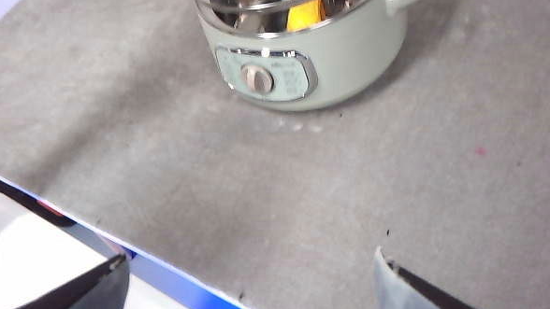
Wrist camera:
[request] Given the gripper's current pointing direction, how far ahead of the fingertips is the pot at pixel (326, 63)? (Unit: millimetres) Answer in JSON.
[reply] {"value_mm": 355}
[request] Left or right: where is the pot at pixel (326, 63) relative to the jaws? Answer in JSON.
[reply] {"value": "right"}
[request] gripper cam: up or down to line up with the pot at pixel (326, 63)? Answer in JSON.
[reply] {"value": "up"}
